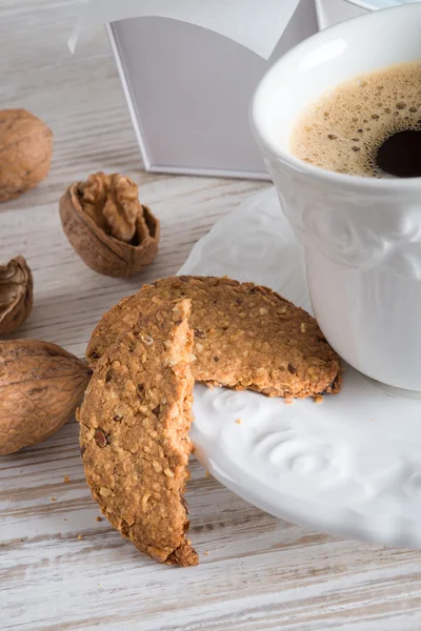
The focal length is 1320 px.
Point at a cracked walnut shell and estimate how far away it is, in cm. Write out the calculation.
Location: (109, 225)
Endpoints: (77, 182), (142, 268)
Apparent size = √((142 − 77)² + (268 − 182)²) = 108 px
Real size ≈ 3.5 cm
Distance = focal length × real size / apparent size = 1320 × 3.5 / 108 = 42.8 cm
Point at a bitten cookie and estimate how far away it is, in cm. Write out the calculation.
Location: (144, 431)
Endpoints: (142, 551), (151, 303)
Apparent size = √((151 − 142)² + (551 − 303)²) = 248 px
Real size ≈ 6.3 cm
Distance = focal length × real size / apparent size = 1320 × 6.3 / 248 = 33.5 cm
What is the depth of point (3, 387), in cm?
36.3
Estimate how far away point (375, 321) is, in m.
0.331
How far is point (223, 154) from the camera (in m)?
0.462
